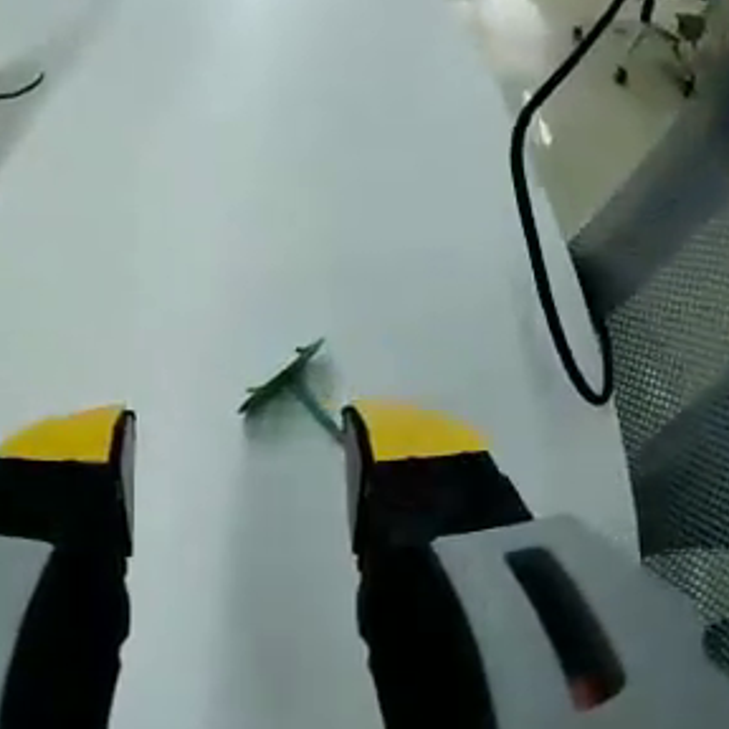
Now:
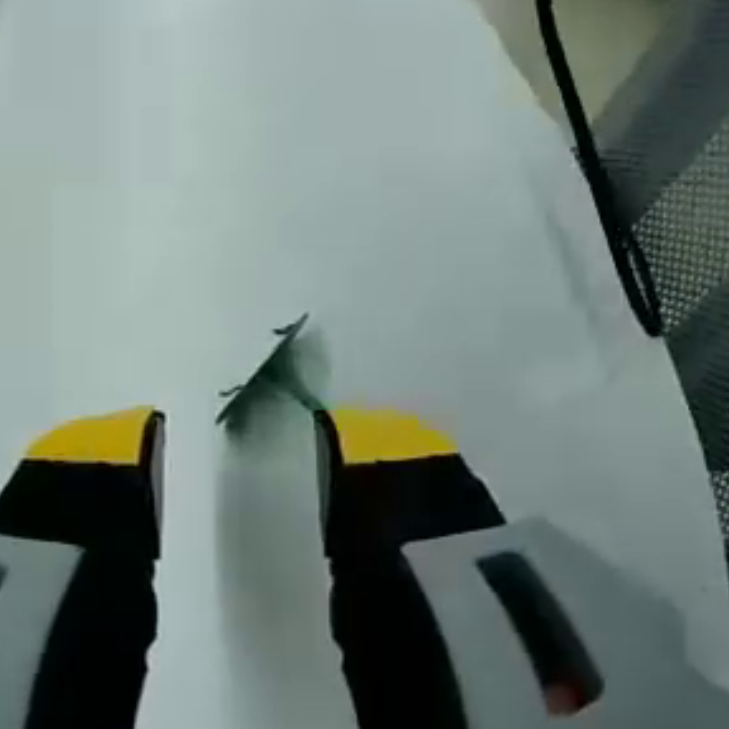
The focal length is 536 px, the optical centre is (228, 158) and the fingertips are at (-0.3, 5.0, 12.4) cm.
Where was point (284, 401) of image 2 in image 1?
[298, 407]
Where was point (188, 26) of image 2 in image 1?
[255, 86]
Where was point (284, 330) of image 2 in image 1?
[303, 349]
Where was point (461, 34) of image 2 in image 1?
[490, 125]
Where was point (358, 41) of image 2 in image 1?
[403, 126]
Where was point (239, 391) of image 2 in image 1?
[258, 392]
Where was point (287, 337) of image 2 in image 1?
[304, 356]
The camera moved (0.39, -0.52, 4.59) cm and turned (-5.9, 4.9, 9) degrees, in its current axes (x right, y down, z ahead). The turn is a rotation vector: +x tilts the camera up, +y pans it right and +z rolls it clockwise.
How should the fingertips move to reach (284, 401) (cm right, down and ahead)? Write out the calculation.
Match in image 1: (298, 407)
Lens distortion: significant, but it mostly cancels in the depth
Corrected for the turn = (298, 407) rotated by (5.9, -4.9, -9) degrees = (282, 331)
Parallax in y = 331 - 401 = -70 px
Pixels from centre = 331 - 158 = 173 px
Depth = (focal length * move down - pixels from centre * move ahead) / parallax = (536 * (-0.52) - 173 * 4.59) / (-70) = (-278.72 - 794.07) / (-70) = -1072.79 / (-70) = 15.3 cm
Right of the camera ≈ 1.7 cm
Down from the camera ≈ 7.5 cm
Offset = (right, down, depth) - fingertips = (1.7, 7.5, 15.3) - (-0.3, 5.0, 12.4) = (2.0, 2.5, 2.9) cm
Between the fingers? no
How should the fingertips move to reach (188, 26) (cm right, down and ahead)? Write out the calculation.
Match in image 1: (255, 86)
Lens distortion: small
Corrected for the turn = (255, 86) rotated by (5.9, -4.9, -9) degrees = (193, 29)
Parallax in x = 193 - 188 = 5 px, too small to triangulate
Depth ≈ 32.3 cm
Right of the camera ≈ -2.5 cm
Down from the camera ≈ -8.1 cm
Offset = (right, down, depth) - fingertips = (-2.5, -8.1, 32.3) - (-0.3, 5.0, 12.4) = (-2.2, -13.1, 19.9) cm
Between the fingers? no
